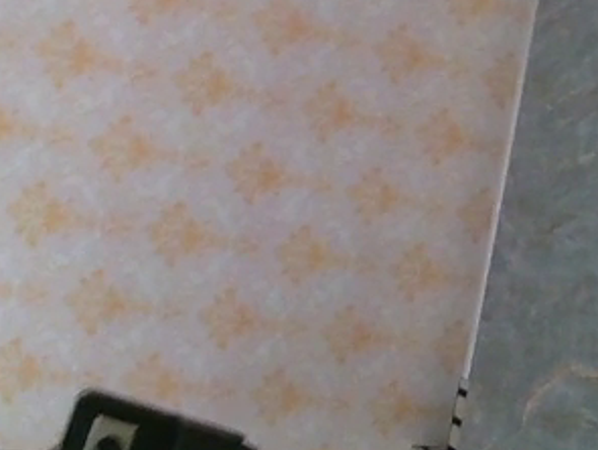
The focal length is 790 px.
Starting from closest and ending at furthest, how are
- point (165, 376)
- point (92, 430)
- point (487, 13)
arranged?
point (92, 430), point (165, 376), point (487, 13)

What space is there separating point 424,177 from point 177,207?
0.252m

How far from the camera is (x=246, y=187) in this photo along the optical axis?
75.7 cm

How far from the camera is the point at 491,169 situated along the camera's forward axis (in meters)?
0.826

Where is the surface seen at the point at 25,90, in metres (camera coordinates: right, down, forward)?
(-0.238, -0.117, 0.696)

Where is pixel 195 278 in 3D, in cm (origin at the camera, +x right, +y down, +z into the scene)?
(-9.7, 5.1, 75.2)

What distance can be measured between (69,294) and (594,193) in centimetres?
45.9

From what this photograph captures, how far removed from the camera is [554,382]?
616mm

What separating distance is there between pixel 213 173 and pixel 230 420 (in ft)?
0.789

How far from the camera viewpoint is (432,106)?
0.802m

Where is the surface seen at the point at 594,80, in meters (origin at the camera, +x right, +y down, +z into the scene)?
(0.237, -0.116, 0.627)

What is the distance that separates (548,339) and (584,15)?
0.888ft

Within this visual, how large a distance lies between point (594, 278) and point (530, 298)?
3.41 inches

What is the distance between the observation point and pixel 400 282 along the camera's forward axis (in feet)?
2.655

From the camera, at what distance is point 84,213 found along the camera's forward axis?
28.30 inches

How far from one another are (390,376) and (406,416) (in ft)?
0.160

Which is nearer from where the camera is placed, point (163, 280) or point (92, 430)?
point (92, 430)

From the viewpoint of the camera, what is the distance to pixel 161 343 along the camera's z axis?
74.8cm

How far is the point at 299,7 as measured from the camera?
75.6cm

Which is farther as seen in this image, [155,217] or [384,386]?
[384,386]

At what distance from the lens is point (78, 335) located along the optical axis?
726 mm

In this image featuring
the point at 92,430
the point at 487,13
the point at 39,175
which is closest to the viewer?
the point at 92,430

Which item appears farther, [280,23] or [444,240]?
[444,240]
